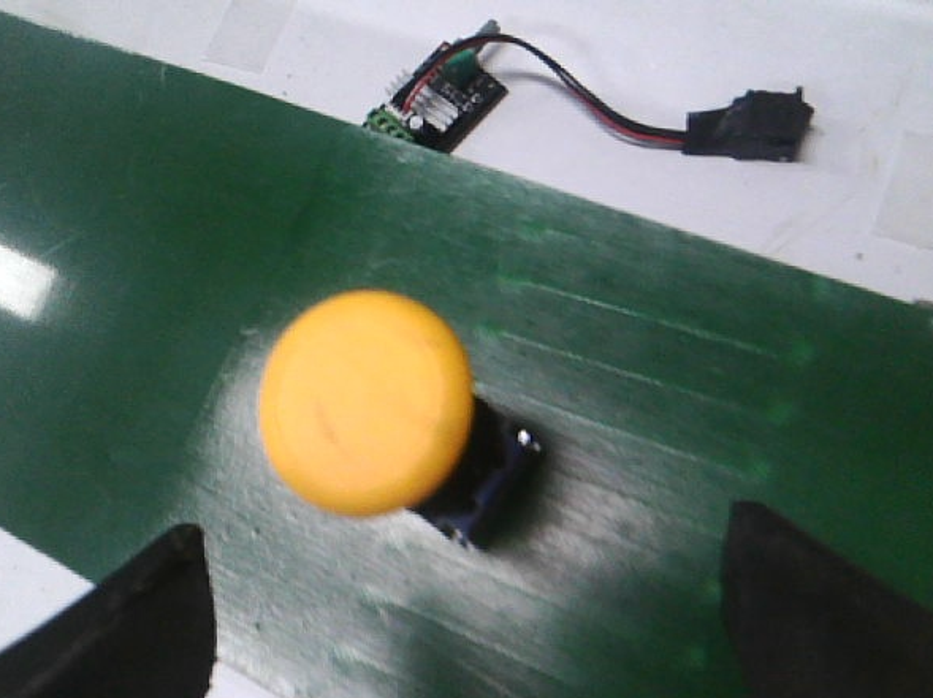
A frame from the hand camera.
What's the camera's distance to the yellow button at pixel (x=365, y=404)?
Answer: approximately 13.2 centimetres
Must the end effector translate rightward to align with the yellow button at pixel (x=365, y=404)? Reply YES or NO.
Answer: NO
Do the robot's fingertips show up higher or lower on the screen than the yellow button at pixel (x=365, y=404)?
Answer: lower
